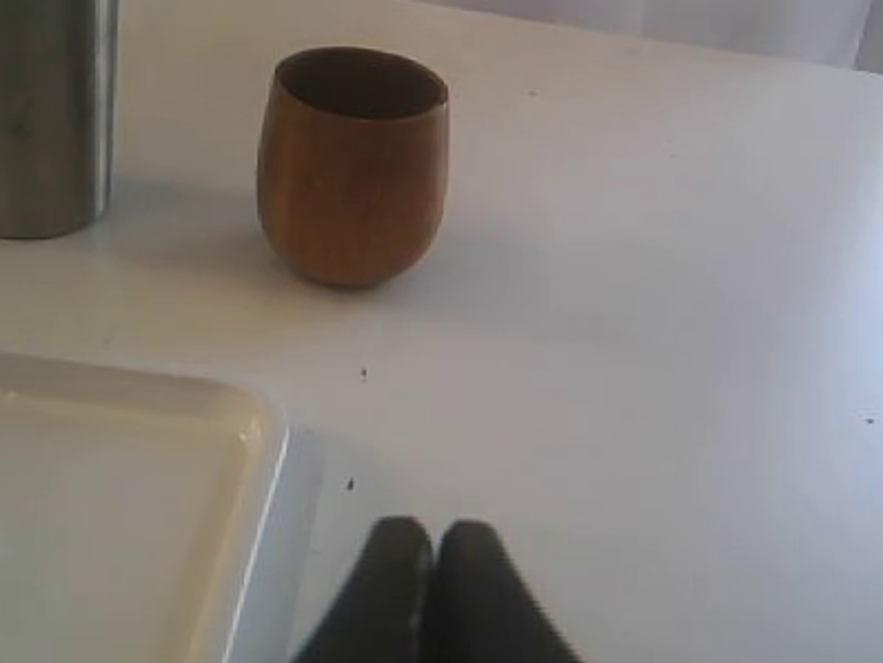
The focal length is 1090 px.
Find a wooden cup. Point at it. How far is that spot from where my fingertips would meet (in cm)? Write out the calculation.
Where the fingertips would meet: at (436, 642), depth ≈ 12.0 cm
Wooden cup: at (353, 143), depth ≈ 39.0 cm
Forward = object depth − fingertip depth = 39.0 − 12.0 = 27.0 cm
Right of the fingertips ≈ -2.6 cm
Down from the fingertips ≈ -10.3 cm
Distance = √(forward² + right² + down²) = √(27.0² + (-2.6)² + (-10.3)²) = 29.0 cm
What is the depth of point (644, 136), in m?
0.600
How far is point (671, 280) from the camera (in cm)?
47.6
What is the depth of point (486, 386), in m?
0.401
